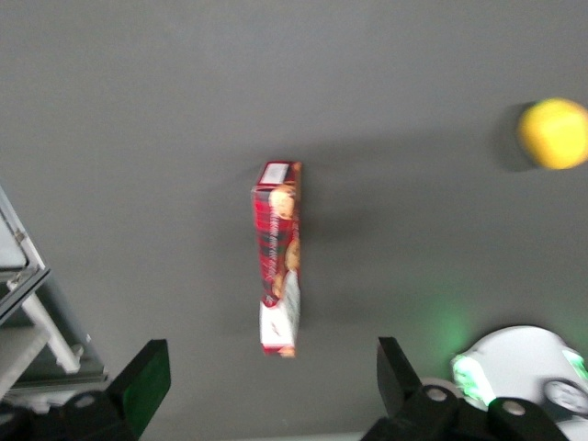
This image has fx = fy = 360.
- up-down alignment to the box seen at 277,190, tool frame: 2 in up
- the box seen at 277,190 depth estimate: 14 in
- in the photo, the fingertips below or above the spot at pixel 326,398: above
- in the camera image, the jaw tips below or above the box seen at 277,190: below
